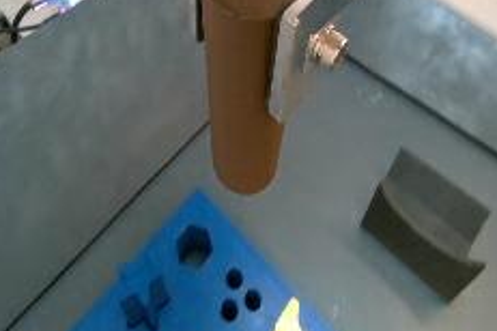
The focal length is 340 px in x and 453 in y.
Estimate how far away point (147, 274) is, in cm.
32.1
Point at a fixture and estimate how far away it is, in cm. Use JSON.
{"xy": [429, 220], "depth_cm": 45.5}
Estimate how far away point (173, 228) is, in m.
0.40
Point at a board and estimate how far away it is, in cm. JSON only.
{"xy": [181, 312], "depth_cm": 35.2}
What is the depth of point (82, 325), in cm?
34.5
